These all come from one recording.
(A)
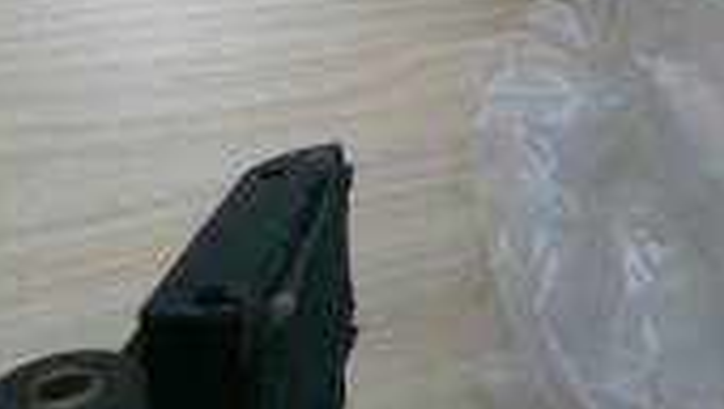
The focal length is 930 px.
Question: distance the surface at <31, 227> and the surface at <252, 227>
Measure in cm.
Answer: ~14.4 cm

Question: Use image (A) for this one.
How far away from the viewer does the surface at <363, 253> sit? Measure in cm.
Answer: ~21.8 cm

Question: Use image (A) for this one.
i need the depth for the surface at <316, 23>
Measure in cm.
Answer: ~27.4 cm

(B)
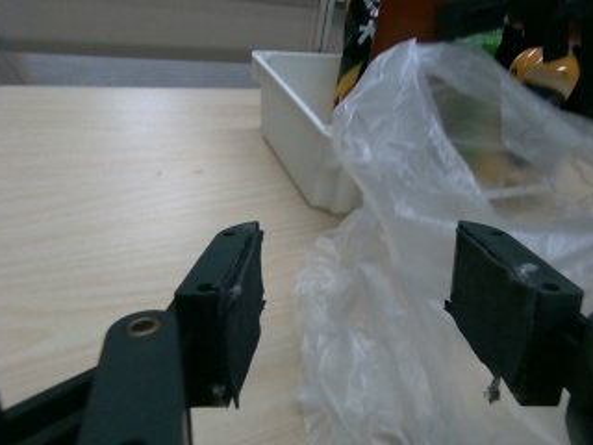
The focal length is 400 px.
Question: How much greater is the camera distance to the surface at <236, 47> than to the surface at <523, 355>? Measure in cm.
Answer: ~156.1 cm

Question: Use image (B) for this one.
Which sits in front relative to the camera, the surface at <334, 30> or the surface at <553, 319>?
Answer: The surface at <553, 319>

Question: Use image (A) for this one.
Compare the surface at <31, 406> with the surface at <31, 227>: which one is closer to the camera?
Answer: The surface at <31, 406>

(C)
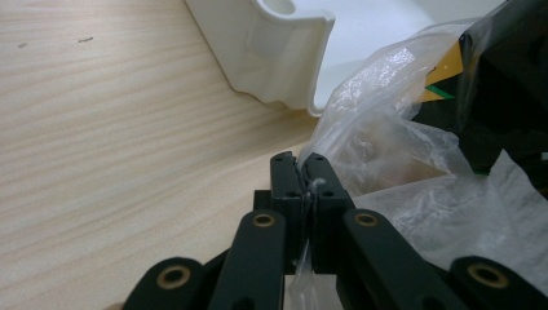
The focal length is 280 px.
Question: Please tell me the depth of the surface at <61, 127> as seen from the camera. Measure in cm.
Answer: ~15.0 cm

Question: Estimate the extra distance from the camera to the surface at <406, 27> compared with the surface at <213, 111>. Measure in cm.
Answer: ~11.6 cm

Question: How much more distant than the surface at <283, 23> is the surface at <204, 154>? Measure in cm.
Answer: ~4.0 cm

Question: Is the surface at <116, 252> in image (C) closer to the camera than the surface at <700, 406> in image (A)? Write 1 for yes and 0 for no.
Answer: 1

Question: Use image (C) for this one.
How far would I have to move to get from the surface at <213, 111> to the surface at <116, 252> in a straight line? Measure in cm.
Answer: ~9.7 cm

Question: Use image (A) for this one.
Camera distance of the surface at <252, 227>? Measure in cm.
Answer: ~8.7 cm

